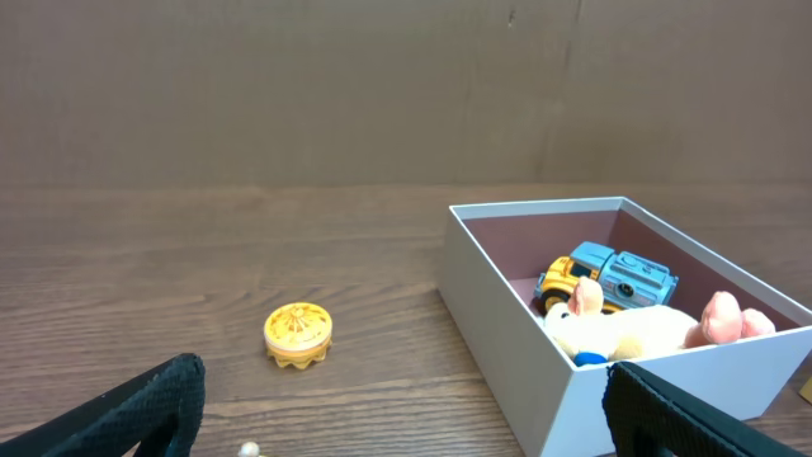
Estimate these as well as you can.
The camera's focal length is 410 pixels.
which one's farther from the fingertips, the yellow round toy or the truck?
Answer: the truck
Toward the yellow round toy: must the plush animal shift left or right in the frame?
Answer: left
